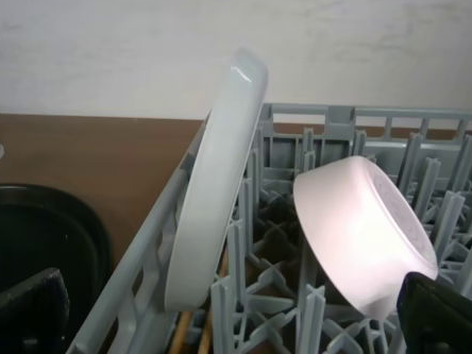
Query: How far is the white bowl at <361, 226> from where the fingertips are?
Result: Roughly 14.4 centimetres.
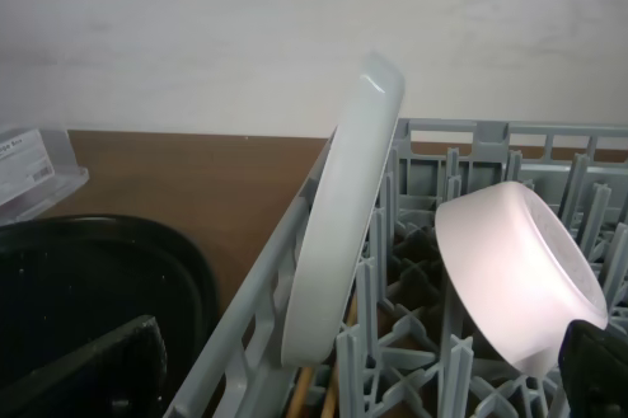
Query: How far is the white bowl at <516, 264> from where the fingertips are?
Result: Roughly 14.4 centimetres.
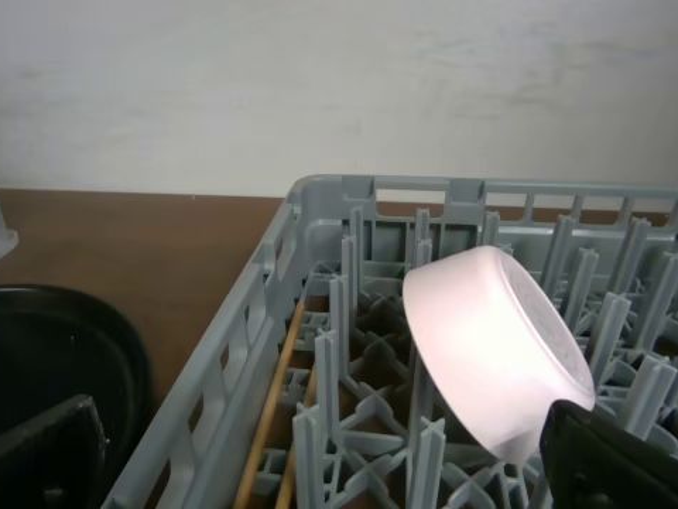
Query: How far is the white bowl at <493, 338> from where the fingertips are?
Result: Roughly 14.4 centimetres.
